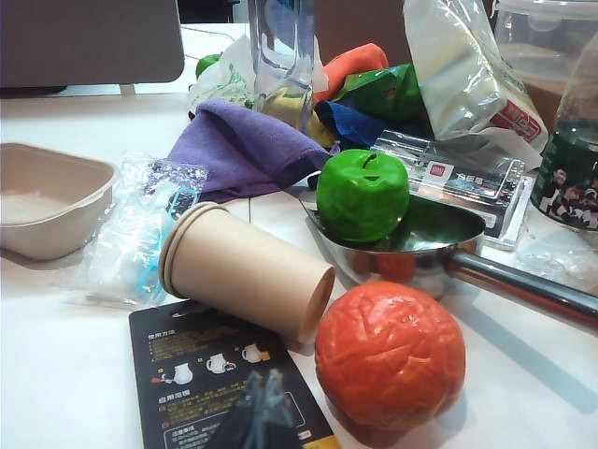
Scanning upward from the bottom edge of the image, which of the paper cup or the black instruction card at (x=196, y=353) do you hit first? The black instruction card
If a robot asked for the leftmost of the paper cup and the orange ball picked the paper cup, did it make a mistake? No
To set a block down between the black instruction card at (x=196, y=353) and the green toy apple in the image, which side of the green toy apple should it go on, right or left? Left
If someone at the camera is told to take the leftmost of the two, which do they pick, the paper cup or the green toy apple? The paper cup
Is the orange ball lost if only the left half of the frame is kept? Yes
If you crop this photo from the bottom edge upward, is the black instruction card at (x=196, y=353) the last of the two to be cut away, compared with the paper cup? No
